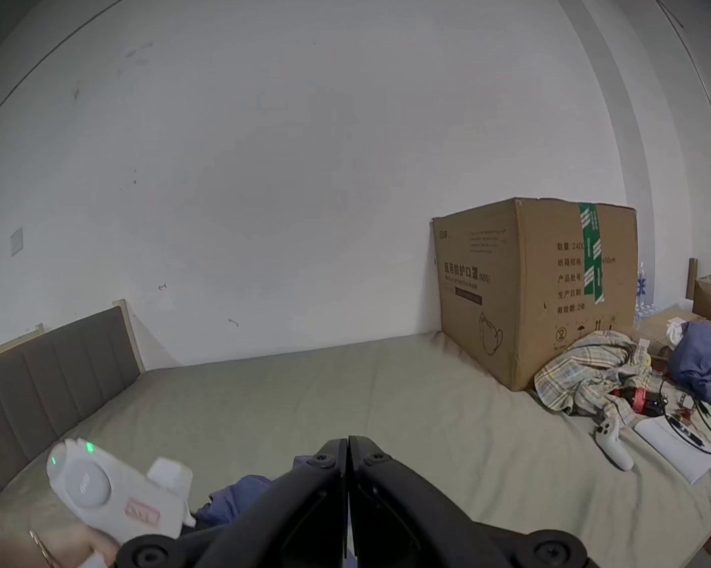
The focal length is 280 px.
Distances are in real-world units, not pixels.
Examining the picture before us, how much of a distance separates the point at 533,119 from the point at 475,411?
4.710ft

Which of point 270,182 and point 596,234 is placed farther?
point 270,182

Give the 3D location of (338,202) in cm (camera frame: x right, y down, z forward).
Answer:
(-6.8, -33.7, 114.4)

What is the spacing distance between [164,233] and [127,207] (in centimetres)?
28.2

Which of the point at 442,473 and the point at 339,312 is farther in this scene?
the point at 339,312

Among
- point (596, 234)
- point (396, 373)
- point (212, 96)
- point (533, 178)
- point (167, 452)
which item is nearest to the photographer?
point (167, 452)

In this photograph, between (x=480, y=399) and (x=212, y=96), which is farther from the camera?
(x=212, y=96)

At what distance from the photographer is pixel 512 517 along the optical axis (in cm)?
28.0

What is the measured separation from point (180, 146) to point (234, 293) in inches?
29.36

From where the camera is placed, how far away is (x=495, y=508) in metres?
0.308

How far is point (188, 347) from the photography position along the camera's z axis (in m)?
1.168

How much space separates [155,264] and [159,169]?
17.79 inches

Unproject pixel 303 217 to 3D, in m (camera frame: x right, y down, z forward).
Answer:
(-0.213, -0.279, 1.142)

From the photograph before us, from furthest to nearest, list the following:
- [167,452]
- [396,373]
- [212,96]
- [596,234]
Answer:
[212,96] → [396,373] → [596,234] → [167,452]

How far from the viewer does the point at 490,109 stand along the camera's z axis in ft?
3.650

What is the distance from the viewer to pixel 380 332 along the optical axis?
1221mm

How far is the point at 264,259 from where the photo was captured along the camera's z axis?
3.778 ft

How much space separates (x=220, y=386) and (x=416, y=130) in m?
1.298

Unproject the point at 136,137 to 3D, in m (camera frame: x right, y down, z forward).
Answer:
(-1.075, -0.776, 1.022)

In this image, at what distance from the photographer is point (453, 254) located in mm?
1000

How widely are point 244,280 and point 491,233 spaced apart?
3.154 feet

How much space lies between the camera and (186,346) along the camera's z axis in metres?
1.167

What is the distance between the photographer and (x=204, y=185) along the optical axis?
109.1 centimetres
